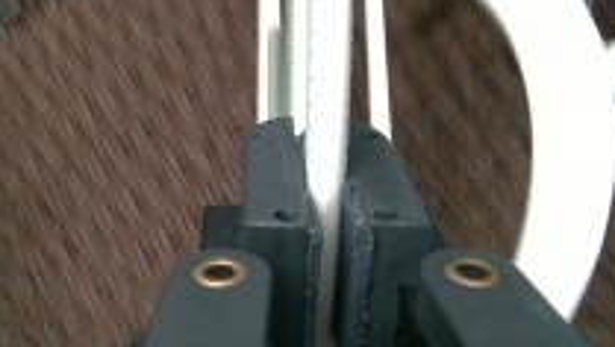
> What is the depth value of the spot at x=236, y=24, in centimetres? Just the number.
27.8
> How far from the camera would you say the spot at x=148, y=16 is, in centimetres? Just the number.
29.3
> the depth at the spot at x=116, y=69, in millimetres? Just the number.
288
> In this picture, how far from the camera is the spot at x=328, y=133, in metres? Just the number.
0.091
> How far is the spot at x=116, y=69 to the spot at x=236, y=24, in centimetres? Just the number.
6.1
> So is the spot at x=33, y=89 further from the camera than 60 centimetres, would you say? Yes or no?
no
